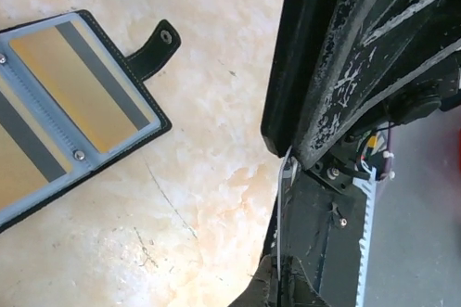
Vertical direction of the gold credit card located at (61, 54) from the card holder located at (18, 108) in the frame: up
From the camera's view, the card holder located at (18, 108) is located, with respect to the hand, on the left.
In the image, the sideways direction toward the gold credit card for the gripper is left.
